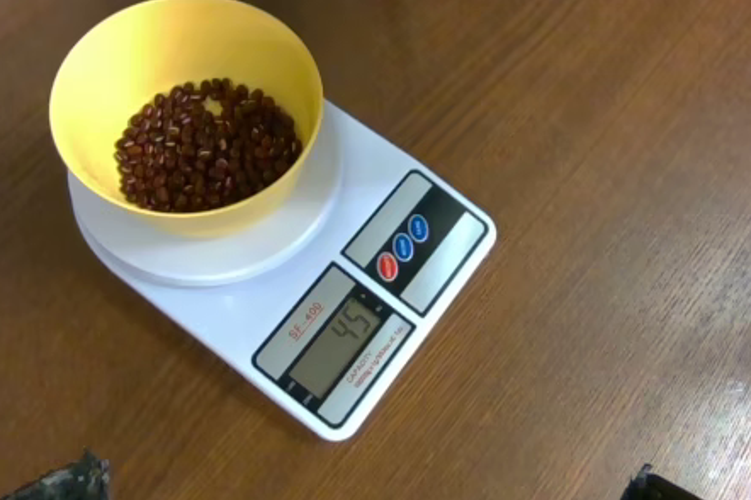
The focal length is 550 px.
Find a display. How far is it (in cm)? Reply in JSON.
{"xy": [347, 334], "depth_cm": 28.4}
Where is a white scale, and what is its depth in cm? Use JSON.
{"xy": [313, 296], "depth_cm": 28.5}
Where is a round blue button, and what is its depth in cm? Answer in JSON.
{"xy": [418, 227], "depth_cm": 30.5}
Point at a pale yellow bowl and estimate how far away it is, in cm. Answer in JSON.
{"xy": [177, 39], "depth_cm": 27.8}
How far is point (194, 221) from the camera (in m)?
0.235
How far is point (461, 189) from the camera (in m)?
0.337
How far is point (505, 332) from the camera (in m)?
0.309
